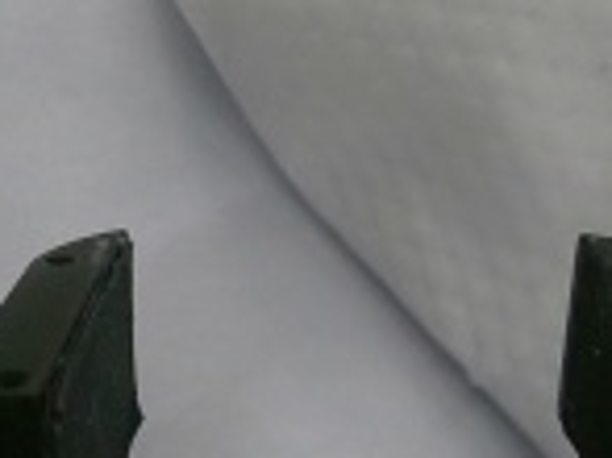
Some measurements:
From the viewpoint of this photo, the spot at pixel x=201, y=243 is 165 mm away.
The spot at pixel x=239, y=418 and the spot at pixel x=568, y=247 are 61 mm apart.
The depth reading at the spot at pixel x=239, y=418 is 151 mm.
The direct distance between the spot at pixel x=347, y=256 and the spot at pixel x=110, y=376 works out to 84 mm.
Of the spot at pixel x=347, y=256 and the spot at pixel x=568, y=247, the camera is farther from the spot at pixel x=347, y=256.
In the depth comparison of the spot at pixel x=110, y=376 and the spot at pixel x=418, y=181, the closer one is the spot at pixel x=110, y=376.
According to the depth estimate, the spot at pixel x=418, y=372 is 167 mm from the camera.
